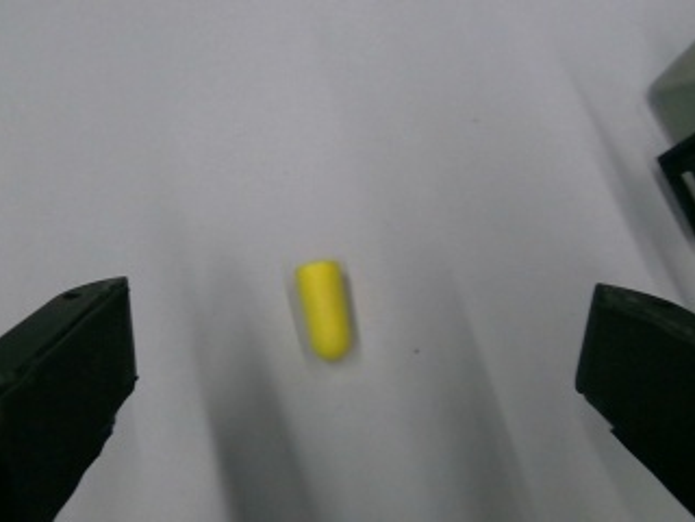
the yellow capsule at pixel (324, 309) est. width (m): 0.012
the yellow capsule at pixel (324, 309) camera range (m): 0.119
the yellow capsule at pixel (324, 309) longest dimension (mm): 25
